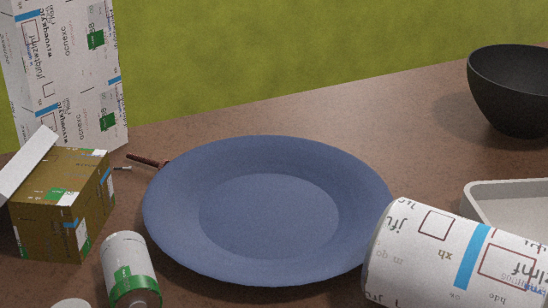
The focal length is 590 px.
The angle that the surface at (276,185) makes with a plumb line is 90 degrees.
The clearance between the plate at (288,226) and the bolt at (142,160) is 1.0 cm.
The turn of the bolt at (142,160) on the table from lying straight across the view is 27 degrees.
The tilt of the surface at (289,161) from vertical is 69 degrees.
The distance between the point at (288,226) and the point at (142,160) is 15.9 cm.
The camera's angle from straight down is 58 degrees.
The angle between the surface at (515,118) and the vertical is 30 degrees.
